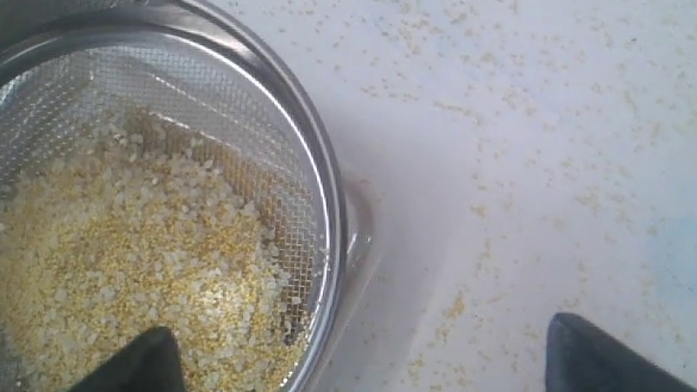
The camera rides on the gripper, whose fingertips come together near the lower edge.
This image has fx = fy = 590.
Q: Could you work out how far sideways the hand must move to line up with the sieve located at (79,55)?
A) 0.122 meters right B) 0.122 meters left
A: B
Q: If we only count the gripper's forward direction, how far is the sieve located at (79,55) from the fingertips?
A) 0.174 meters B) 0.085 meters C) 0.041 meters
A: A
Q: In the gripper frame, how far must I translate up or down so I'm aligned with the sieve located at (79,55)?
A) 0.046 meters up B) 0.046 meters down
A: A
